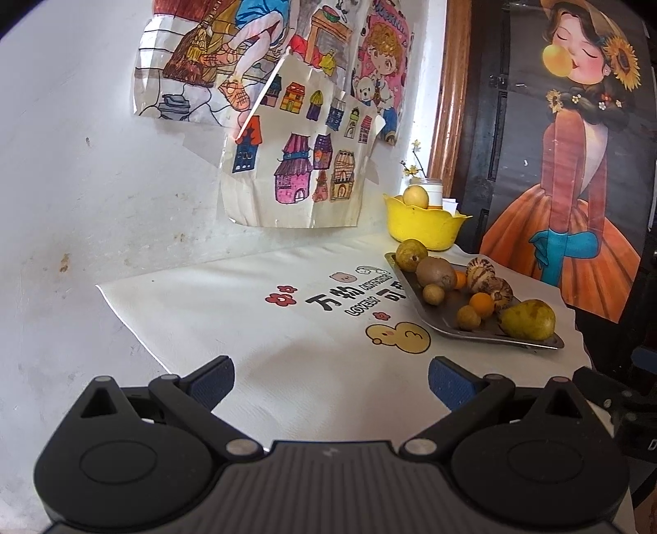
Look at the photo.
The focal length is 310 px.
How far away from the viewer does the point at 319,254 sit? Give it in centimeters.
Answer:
around 49.9cm
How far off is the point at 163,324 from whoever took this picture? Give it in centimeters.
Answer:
around 22.4cm
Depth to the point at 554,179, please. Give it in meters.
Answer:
around 0.732m
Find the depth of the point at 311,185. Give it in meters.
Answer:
around 0.486m
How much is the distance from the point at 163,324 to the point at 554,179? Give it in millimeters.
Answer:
around 1057mm
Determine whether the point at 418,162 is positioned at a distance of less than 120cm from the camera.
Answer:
yes
